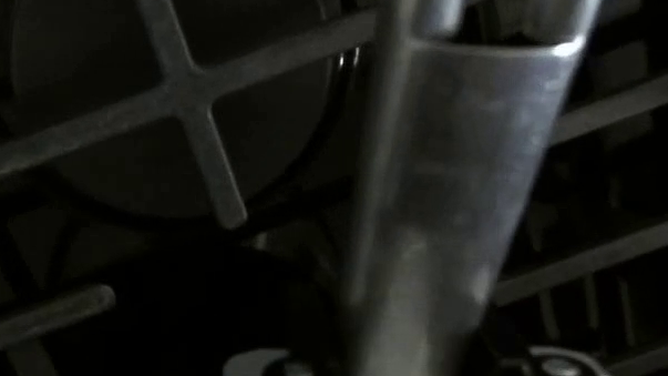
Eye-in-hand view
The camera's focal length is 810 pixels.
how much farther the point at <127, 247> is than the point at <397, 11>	14 centimetres
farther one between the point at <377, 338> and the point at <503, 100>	the point at <377, 338>
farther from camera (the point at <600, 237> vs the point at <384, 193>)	the point at <600, 237>
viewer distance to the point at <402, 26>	13 centimetres
